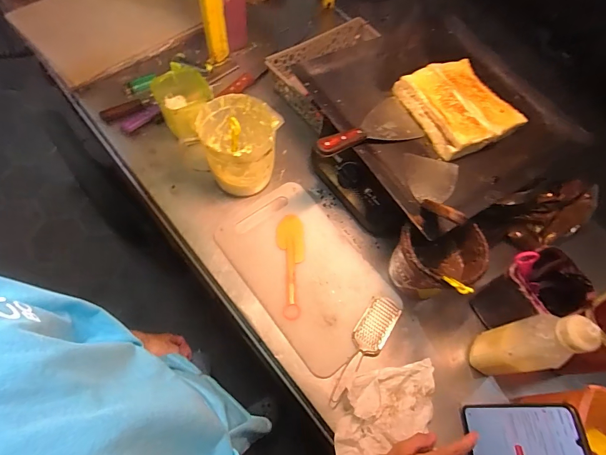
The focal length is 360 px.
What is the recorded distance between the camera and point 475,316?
63.3 cm

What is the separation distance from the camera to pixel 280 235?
66.0 cm

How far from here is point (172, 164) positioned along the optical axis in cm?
72.0

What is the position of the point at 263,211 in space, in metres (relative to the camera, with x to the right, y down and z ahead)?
(-0.074, -0.030, 0.677)

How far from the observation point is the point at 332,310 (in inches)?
23.85

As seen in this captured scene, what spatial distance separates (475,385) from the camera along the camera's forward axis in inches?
22.93

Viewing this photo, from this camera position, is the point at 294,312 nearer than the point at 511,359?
No

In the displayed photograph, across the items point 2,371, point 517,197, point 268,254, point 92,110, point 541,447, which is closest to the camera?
point 2,371

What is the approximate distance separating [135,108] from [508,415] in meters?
0.849

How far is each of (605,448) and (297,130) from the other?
0.713 m

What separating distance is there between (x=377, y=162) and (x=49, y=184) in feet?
5.370

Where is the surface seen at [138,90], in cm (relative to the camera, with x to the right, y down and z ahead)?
(-36.0, -30.0, 78.2)

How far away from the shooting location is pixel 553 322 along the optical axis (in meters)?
0.450

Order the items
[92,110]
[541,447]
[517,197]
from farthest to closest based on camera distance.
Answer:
[92,110]
[517,197]
[541,447]

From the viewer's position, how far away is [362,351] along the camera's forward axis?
581 mm

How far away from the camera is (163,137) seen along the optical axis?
2.438 ft

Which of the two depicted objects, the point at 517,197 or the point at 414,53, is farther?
the point at 414,53

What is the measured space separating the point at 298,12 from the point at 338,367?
0.898m

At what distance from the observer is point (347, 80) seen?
0.646 m

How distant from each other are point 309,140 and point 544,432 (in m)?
0.615

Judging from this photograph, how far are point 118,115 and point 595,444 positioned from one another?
3.162 feet

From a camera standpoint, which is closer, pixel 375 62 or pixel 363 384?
pixel 363 384

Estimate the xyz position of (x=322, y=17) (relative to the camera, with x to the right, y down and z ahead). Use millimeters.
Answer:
(52, -569, 969)
